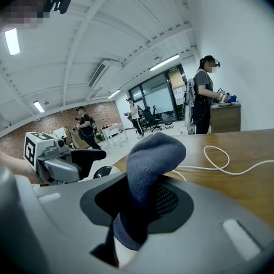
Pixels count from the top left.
At what distance from the camera does the cloth at 151,160 appear (cm)? A rough figure will do. 8
From the camera, how far is pixel 76,97 (cm)? A rough figure will do. 342
How far is pixel 134,107 located from the cloth at 151,160 (cm)? A rough figure will do. 315
Any idea how far pixel 122,63 is from pixel 177,109 (cm)? A rough figure will do. 316
what is distance of pixel 122,63 to the camera
(in cm) A rough figure will do. 228
How far is pixel 174,96 to pixel 76,97 (cm)? A rough figure will do. 498
camera to pixel 174,96 distance pls
(in cm) A rough figure will do. 348
